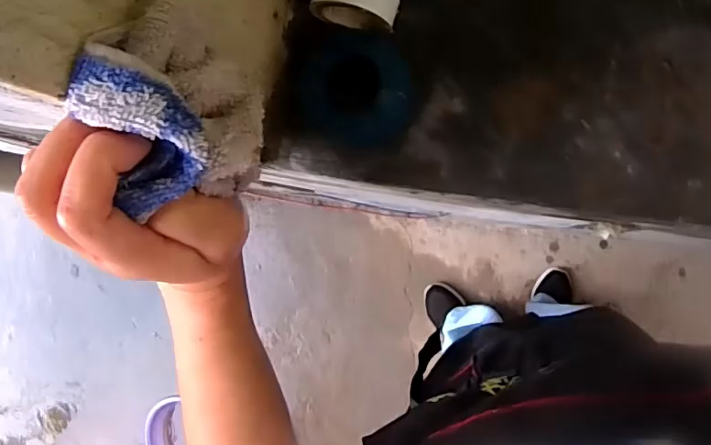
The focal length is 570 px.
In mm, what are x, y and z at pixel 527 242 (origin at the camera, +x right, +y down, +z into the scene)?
(437, 54, 1397)

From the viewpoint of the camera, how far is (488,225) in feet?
4.62

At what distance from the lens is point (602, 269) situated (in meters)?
1.32

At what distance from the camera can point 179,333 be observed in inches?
11.93

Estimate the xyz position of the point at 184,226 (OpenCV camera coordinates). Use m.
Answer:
(-0.067, 0.002, 0.214)

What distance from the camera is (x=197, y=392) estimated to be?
1.019 ft

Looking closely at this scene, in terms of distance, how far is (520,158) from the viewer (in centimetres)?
32.6

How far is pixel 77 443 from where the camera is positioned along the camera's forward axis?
6.318 ft

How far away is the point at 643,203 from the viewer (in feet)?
1.00

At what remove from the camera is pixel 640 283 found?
1.32 meters

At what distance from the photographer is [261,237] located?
170.3 cm
